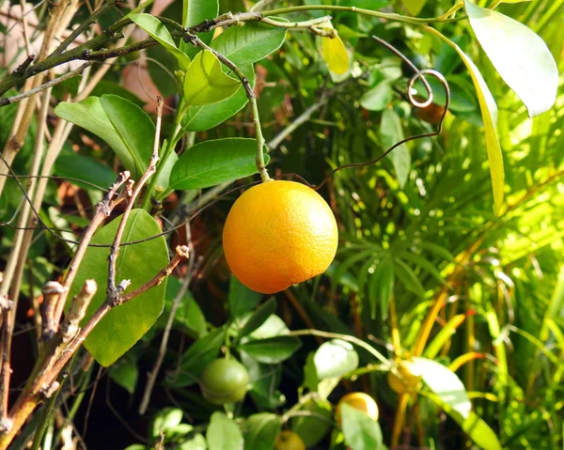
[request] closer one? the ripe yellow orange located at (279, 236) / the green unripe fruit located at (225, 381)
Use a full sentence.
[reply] Of the ripe yellow orange located at (279, 236) and the green unripe fruit located at (225, 381), the lower depth value goes to the ripe yellow orange.
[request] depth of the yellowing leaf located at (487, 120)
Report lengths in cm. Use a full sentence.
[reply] The yellowing leaf located at (487, 120) is at a depth of 49 cm.
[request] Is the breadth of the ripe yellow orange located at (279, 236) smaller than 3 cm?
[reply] no
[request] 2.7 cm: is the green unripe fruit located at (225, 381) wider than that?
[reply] yes
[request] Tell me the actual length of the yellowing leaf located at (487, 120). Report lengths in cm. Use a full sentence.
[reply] The true length of the yellowing leaf located at (487, 120), not its pixel size, is 10 cm.
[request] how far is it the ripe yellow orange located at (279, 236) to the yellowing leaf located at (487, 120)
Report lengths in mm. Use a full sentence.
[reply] The 3D distance between the ripe yellow orange located at (279, 236) and the yellowing leaf located at (487, 120) comes to 128 mm.
